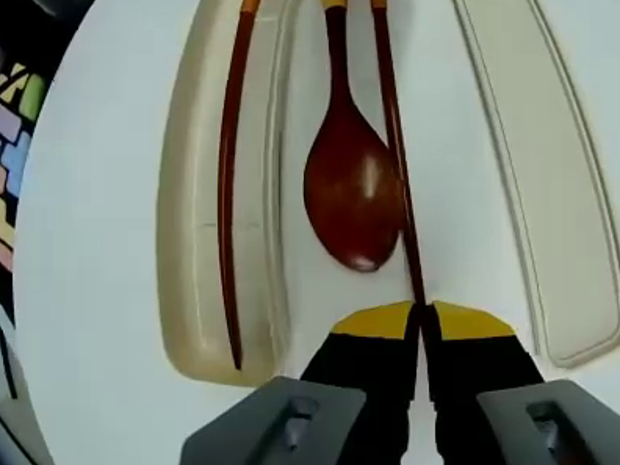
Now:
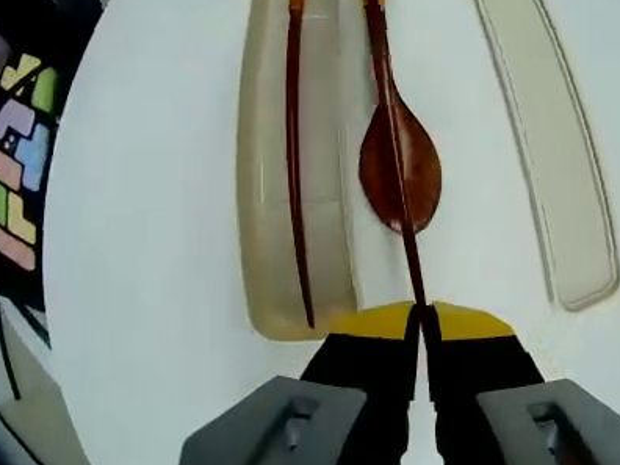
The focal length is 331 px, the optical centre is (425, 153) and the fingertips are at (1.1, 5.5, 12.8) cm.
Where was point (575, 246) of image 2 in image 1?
[572, 286]
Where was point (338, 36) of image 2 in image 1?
[292, 40]
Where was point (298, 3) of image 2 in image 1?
[252, 6]
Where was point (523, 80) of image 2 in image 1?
[504, 76]
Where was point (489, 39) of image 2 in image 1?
[465, 33]
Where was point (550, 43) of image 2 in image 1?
[541, 37]
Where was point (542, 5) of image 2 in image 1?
out of view
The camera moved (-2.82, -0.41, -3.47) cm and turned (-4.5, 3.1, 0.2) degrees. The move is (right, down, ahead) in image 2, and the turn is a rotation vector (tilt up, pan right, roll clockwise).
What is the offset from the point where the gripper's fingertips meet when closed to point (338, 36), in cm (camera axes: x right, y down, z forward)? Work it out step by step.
Same point in image 1: (292, 40)
Lens distortion: too large to triangulate
Estimated depth ≈ 17.9 cm
Right of the camera ≈ -5.0 cm
Down from the camera ≈ -6.8 cm
From the fingertips = (right, down, depth) − fingertips = (-5.0, -6.8, 17.9) − (1.1, 5.5, 12.8) = (-6.1, -12.3, 5.1) cm
Would the fingertips close on that exact spot? no
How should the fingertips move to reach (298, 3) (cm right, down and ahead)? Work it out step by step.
Same point in image 1: (252, 6)
Lens distortion: too large to triangulate
Estimated depth ≈ 17.2 cm
Right of the camera ≈ -7.6 cm
Down from the camera ≈ -8.9 cm
From the fingertips = (right, down, depth) − fingertips = (-7.6, -8.9, 17.2) − (1.1, 5.5, 12.8) = (-8.7, -14.4, 4.4) cm
Would the fingertips close on that exact spot? no
